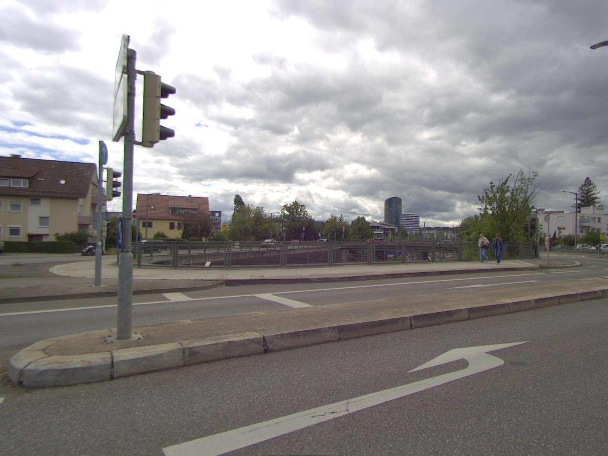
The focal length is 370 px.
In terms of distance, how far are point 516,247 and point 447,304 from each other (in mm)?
24696

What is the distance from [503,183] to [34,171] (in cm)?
5111

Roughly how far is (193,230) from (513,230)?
4620 cm

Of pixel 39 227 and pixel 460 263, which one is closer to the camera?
pixel 460 263

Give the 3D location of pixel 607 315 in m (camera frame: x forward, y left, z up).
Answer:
(6.89, -5.62, -1.56)

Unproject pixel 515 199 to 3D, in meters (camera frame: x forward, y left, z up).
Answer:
(27.19, -15.38, 1.97)

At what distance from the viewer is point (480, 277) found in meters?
13.7

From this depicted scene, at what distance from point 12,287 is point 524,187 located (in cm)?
2962

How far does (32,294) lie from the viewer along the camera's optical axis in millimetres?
8854

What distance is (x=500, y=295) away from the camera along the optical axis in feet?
24.8

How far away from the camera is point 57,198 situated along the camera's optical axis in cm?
4438

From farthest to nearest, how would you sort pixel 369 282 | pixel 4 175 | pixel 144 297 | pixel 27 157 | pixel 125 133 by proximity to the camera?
pixel 27 157 → pixel 4 175 → pixel 369 282 → pixel 144 297 → pixel 125 133

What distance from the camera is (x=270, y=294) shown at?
9748mm

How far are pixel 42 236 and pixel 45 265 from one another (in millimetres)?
31792

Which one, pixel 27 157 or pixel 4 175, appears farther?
pixel 27 157

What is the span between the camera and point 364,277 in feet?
46.3

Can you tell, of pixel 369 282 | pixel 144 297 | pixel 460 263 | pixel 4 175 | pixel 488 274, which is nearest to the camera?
pixel 144 297

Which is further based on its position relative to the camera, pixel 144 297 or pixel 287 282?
pixel 287 282

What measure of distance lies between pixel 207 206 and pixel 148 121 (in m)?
76.1

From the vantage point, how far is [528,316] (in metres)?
6.69

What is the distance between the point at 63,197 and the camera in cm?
4465

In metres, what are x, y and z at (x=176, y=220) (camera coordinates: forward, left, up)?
(74.94, 25.44, 1.44)

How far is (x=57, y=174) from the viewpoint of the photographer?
46.3 meters
